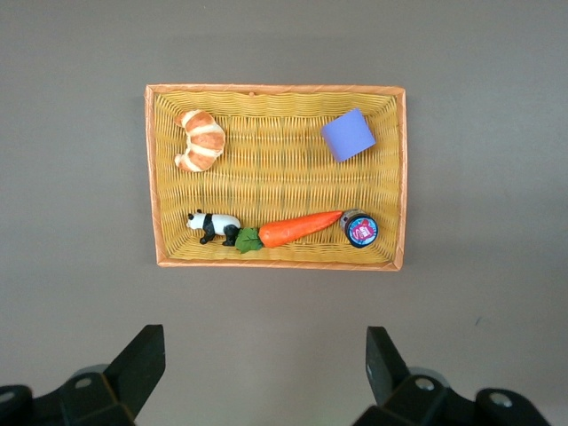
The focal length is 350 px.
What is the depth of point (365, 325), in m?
0.624
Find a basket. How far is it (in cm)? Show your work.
Position in the image: (277, 172)
Opposite edges: (149, 176), (406, 178)
Span in pixels = √((406 − 149)² + (178 − 176)²) = 257 px
Physical span ≈ 39.7 cm
Depth = focal length × physical span / span in pixels = 350 × 39.7 / 257 = 54.1 cm
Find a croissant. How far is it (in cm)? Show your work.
Position in the image: (206, 135)
Opposite edges: (199, 110), (200, 170)
Span in pixels = √((200 − 199)² + (170 − 110)²) = 60 px
Physical span ≈ 9.4 cm
Depth = focal length × physical span / span in pixels = 350 × 9.4 / 60 = 54.8 cm
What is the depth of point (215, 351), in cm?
63.5
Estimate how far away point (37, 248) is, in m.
0.615
